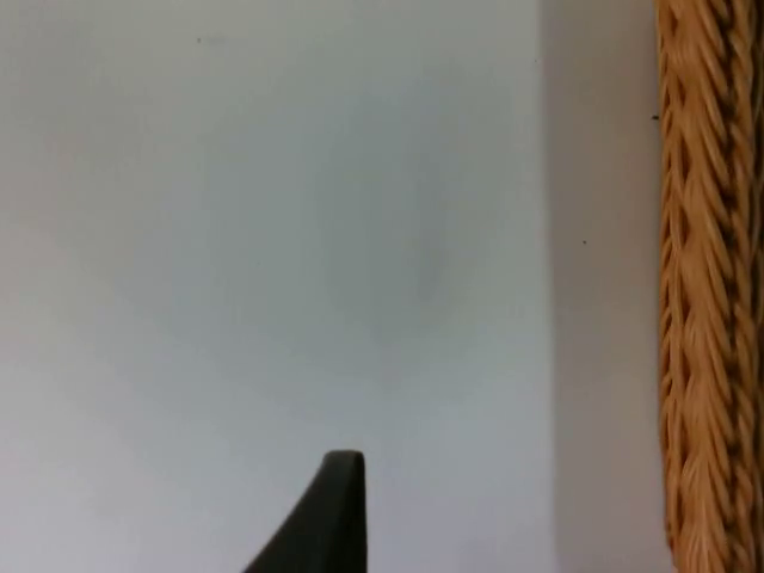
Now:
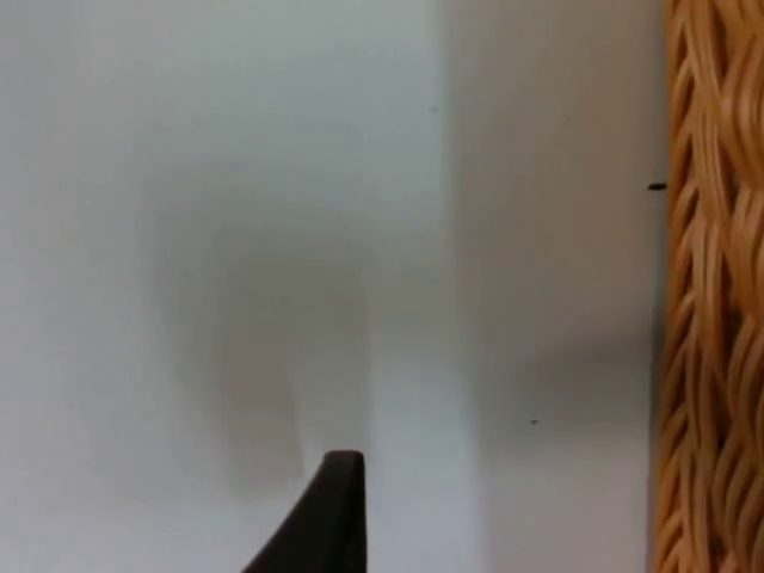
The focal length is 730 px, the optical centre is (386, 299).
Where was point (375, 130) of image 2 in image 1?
[510, 74]
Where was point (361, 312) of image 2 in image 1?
[495, 165]
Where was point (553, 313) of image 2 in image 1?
[602, 185]
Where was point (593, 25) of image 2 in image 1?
[626, 32]
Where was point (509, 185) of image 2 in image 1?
[579, 110]
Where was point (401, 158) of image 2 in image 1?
[522, 89]
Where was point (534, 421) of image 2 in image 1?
[589, 248]
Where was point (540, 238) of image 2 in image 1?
[595, 141]
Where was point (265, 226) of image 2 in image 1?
[453, 113]
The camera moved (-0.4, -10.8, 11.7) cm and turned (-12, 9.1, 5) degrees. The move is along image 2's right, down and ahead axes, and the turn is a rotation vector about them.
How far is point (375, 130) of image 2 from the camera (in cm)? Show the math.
Match in image 1: (510, 74)
Lens distortion: small
With the camera's turn undone = (510, 74) rotated by (12, -9.1, -5) degrees = (370, -110)
Parallax in y = -110 − 130 = -240 px
Pixels from centre = -110 − 299 = -409 px
Depth = (focal length × move down − pixels from centre × move ahead) ÷ parallax = (730 × (-10.8) − (-409) × 11.7) ÷ (-240) = (-7884 − (-4785.3)) ÷ (-240) = -3098.7 ÷ (-240) = 12.9 cm
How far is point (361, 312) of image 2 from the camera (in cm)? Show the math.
Match in image 1: (495, 165)
Lens distortion: small
With the camera's turn undone = (495, 165) rotated by (12, -9.1, -5) degrees = (362, -4)
Parallax in y = -4 − 312 = -316 px
Pixels from centre = -4 − 299 = -303 px
Depth = (focal length × move down − pixels from centre × move ahead) ÷ parallax = (730 × (-10.8) − (-303) × 11.7) ÷ (-316) = (-7884 − (-3545.1)) ÷ (-316) = -4338.9 ÷ (-316) = 13.7 cm
